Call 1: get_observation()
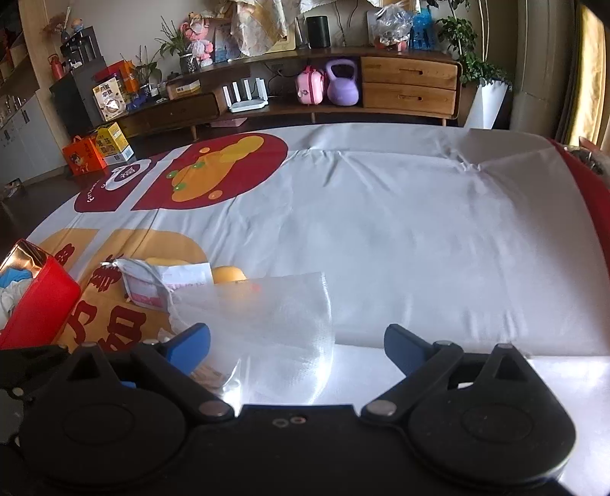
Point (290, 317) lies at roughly 6.7 inches from the camera.
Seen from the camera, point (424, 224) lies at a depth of 10.4 inches.
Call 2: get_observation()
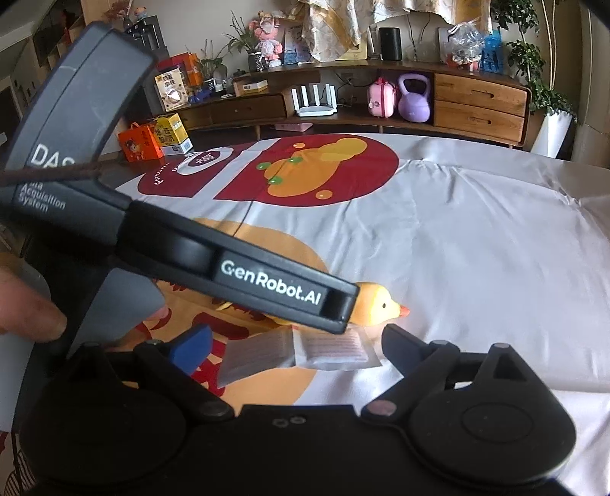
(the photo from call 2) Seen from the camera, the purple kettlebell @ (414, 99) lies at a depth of 47.1 inches.
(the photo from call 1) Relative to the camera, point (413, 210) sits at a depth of 11.1 inches.
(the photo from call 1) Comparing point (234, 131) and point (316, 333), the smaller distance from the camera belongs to point (316, 333).
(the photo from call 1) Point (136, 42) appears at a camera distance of 55.4 inches.
